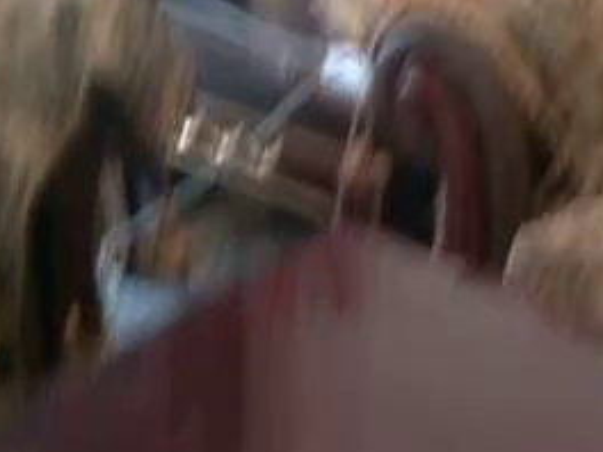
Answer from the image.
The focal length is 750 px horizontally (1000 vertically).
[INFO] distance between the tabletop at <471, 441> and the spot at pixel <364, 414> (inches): 4
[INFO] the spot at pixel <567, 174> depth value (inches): 50
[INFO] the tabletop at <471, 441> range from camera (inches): 23
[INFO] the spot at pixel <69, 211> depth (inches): 44
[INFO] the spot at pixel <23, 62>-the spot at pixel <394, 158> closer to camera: spot at pixel <23, 62>
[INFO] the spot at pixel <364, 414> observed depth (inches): 24
